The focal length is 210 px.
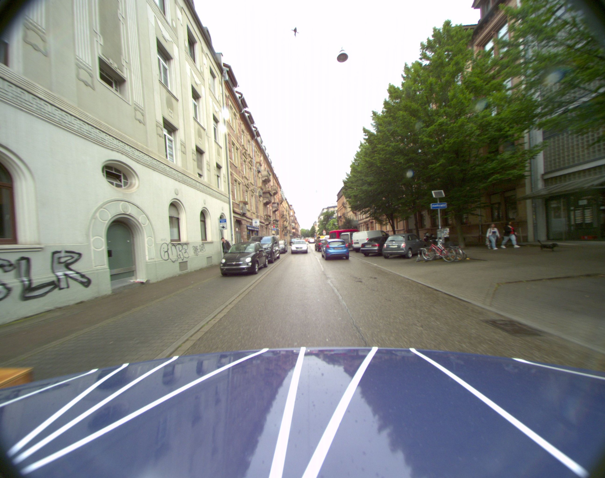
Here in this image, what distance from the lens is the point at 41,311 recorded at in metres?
4.86

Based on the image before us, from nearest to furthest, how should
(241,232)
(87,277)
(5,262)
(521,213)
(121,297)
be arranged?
(5,262), (87,277), (121,297), (521,213), (241,232)

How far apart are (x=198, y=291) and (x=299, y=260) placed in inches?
371

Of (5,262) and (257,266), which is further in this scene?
(257,266)

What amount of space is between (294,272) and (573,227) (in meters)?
14.7

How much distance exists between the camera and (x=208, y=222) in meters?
13.9

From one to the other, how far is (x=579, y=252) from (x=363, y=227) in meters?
42.0

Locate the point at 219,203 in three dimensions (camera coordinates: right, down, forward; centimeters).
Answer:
(-622, -277, 1563)

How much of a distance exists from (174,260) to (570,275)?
14489 millimetres

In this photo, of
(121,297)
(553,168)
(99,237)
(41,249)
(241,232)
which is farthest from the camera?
(241,232)

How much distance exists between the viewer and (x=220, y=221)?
16.7m

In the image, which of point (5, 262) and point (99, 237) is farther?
point (99, 237)

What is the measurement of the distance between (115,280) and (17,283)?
8.72ft

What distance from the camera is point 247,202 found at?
79.7 ft

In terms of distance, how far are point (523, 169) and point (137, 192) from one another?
58.8ft

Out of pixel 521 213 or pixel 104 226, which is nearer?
pixel 104 226

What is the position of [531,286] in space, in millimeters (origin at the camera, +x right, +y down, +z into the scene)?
(6232, 1231, 5804)

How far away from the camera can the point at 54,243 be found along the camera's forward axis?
17.4 feet

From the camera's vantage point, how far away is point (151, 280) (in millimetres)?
8334

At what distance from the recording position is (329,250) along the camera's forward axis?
14.2 meters

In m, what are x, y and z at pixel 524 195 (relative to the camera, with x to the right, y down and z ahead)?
(13.78, -2.90, 13.29)

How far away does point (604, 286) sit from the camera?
5.46 meters

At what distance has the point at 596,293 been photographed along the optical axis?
495 cm
